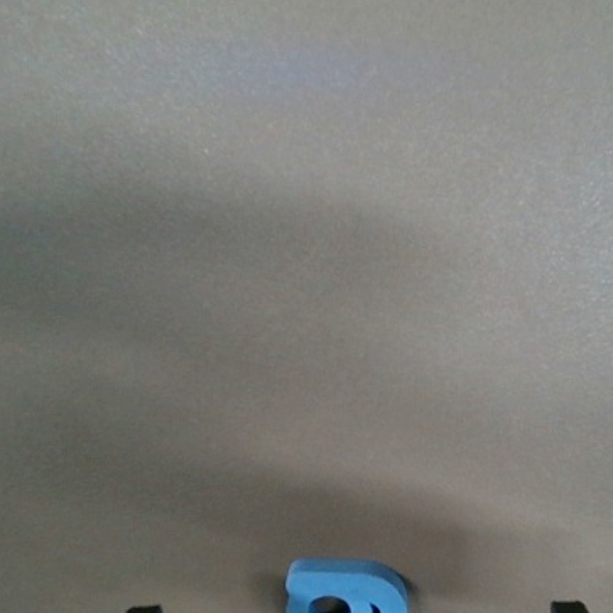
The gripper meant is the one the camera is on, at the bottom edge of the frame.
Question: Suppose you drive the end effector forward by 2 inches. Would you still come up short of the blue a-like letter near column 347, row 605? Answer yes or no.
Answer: no

